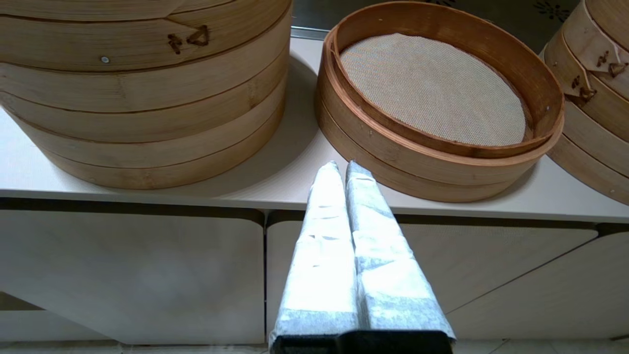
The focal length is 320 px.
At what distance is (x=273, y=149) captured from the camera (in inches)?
13.30

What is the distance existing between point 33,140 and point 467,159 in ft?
1.247

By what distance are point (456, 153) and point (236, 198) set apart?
20.2 cm

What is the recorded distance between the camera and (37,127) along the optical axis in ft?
0.787

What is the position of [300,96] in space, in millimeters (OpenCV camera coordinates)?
(-18, -99, 384)

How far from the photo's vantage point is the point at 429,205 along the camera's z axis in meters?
0.315

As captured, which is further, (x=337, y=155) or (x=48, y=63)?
(x=337, y=155)

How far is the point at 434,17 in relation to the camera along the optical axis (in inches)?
16.60

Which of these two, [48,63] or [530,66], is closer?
[48,63]

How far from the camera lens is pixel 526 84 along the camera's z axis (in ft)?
1.256

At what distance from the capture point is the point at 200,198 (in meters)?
0.296

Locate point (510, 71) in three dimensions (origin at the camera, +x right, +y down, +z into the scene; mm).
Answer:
(249, -136, 400)

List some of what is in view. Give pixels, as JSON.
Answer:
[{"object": "low steamer", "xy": [437, 98]}]

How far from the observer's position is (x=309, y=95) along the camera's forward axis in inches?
15.21

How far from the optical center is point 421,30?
1.415ft

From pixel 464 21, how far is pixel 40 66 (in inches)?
17.70

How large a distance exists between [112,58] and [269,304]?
21.29 inches
